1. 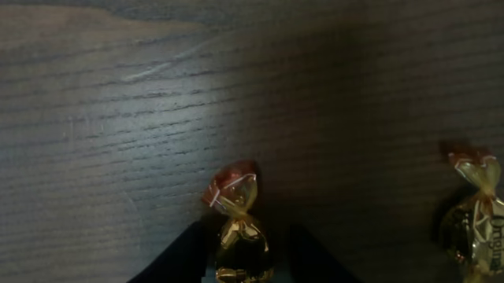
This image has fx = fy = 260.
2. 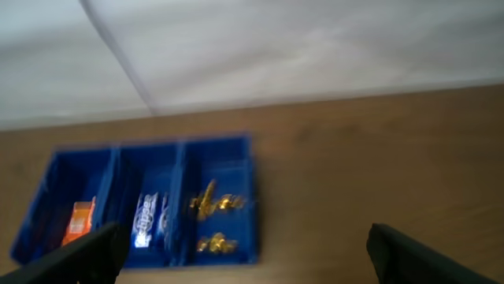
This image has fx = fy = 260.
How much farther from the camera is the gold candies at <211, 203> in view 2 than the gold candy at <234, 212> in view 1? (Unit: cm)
31.0 cm
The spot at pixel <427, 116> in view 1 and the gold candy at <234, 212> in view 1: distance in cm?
7.5 cm
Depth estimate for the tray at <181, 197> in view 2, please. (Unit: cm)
32.4 cm
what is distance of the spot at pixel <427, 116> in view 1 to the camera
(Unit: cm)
9.1 cm
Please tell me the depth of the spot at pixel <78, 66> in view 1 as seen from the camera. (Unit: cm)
8.9 cm
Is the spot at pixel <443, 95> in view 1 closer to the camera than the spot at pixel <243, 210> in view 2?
Yep
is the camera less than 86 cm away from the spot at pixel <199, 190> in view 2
Yep
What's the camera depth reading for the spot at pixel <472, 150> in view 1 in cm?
9.0 cm
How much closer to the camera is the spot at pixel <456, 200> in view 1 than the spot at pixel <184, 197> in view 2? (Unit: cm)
24.0 cm
